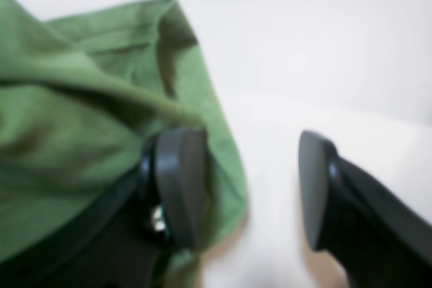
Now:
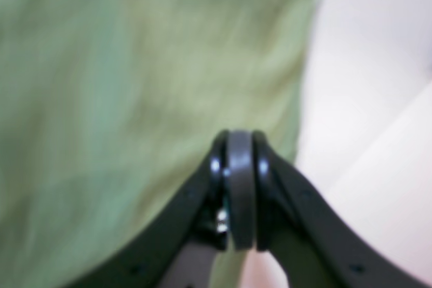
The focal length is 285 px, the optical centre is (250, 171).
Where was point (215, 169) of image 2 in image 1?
on the gripper
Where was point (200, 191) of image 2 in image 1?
on the gripper
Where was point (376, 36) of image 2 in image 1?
out of view
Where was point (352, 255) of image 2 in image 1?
on the gripper
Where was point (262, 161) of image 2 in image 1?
on the gripper
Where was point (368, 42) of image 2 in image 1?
out of view
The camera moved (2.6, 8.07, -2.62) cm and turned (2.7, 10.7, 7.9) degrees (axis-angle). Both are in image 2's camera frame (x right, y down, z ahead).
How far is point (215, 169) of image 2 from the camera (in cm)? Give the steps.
Match in image 1: it moves with the camera, so can't triangulate
Depth by eye ≈ 9.4 cm
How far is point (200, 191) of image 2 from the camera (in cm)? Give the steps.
Match in image 1: it moves with the camera, so can't triangulate
Depth by eye ≈ 8.5 cm
